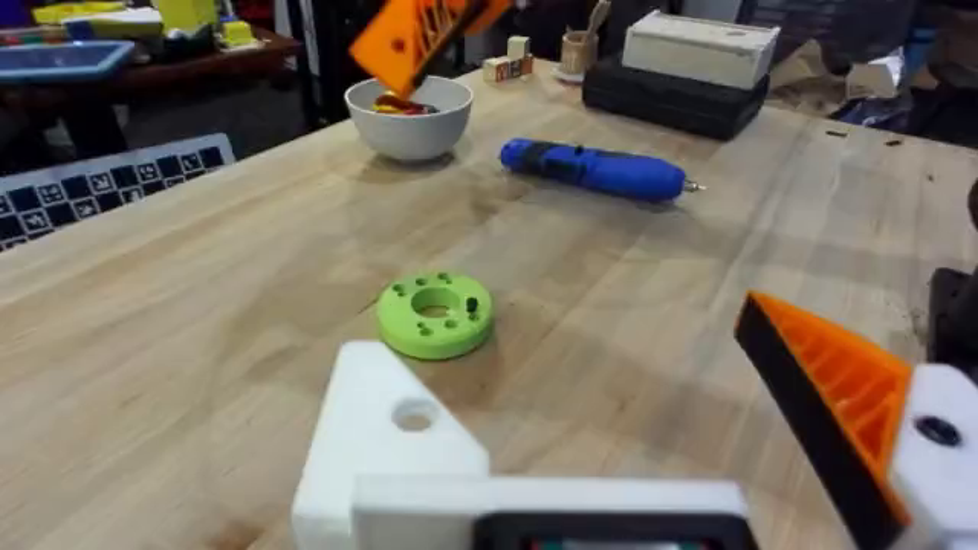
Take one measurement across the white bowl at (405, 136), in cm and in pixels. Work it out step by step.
Actual span: about 13.0 cm
Edge pixels: (353, 122), (467, 116)
Apparent span = sqrt((467 - 353)^2 + (122 - 116)^2) = 114 px
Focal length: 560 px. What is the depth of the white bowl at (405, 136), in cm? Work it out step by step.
Depth = focal length * actual span / apparent span = 560 * 13.0 / 114 = 63.9 cm
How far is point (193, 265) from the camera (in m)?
0.493
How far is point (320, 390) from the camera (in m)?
0.379
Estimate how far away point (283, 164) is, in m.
0.667
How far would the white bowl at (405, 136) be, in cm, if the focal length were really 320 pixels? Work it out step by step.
Depth = focal length * actual span / apparent span = 320 * 13.0 / 114 = 36.5 cm
